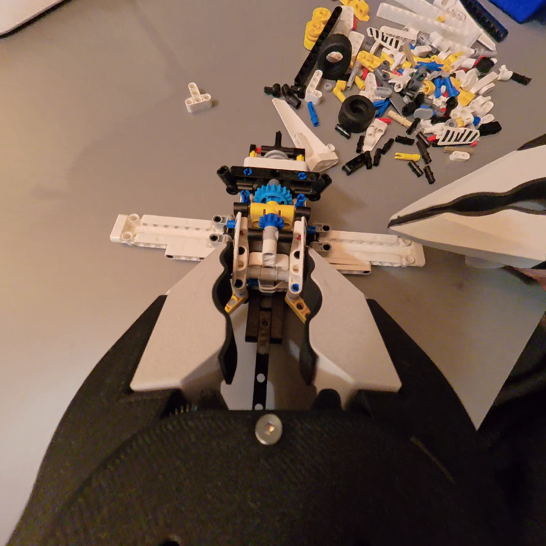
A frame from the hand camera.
What's the distance to the spot at 11,33 from the camera position?
[1] 21.8 centimeters
[2] 101.0 centimeters
[3] 46.9 centimeters
[4] 217.3 centimeters
=> [1] 21.8 centimeters
Give me the range from the camera to the toy-brick model at 270,224.
[1] 25.1 centimeters
[2] 12.2 centimeters
=> [2] 12.2 centimeters
Compare the depth of the spot at 467,538 and the spot at 393,121; which is closer to the camera?
[1] the spot at 393,121
[2] the spot at 467,538
=> [2] the spot at 467,538
